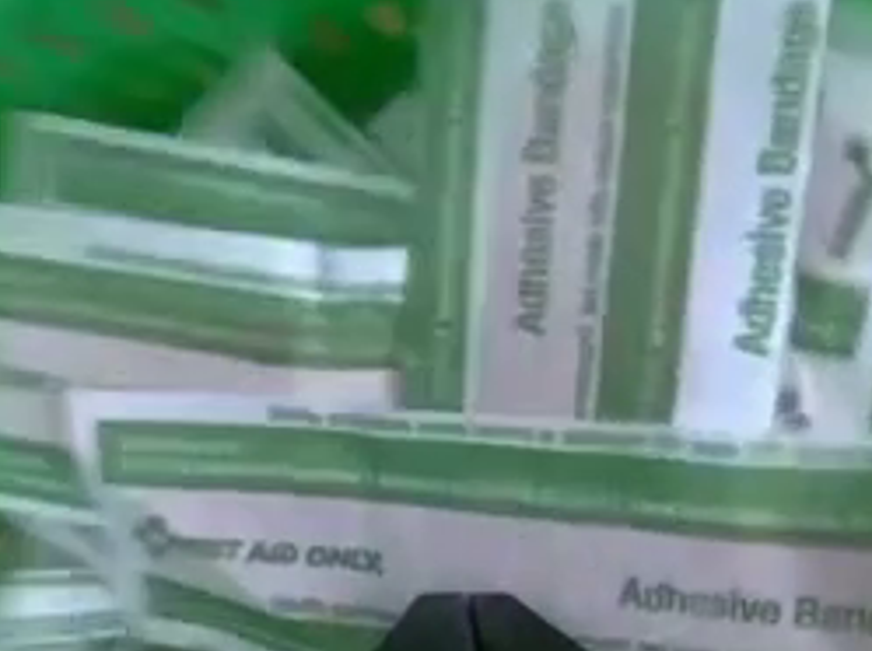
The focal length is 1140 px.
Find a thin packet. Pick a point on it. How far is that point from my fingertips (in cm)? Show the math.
Where the fingertips would meet: at (481, 629), depth ≈ 10.9 cm
Thin packet: at (89, 166), depth ≈ 10.9 cm
Forward = object depth - fingertip depth = 10.9 - 10.9 = 0.0 cm
Right of the fingertips ≈ -3.8 cm
Down from the fingertips ≈ -4.5 cm
Straight-line distance = √(forward² + right² + down²) = √(0.0² + (-3.8)² + (-4.5)²) = 5.9 cm
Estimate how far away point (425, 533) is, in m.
0.11
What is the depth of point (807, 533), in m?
0.10
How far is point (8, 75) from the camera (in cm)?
10.4
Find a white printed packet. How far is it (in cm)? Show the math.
Location: (618, 50)
Edges: (421, 164), (803, 184)
Size in pixels = √((803 - 421)² + (184 - 164)²) = 383 px
True size ≈ 3.2 cm
Depth = focal length · true size / size in pixels = 1140 · 3.2 / 383 = 9.5 cm
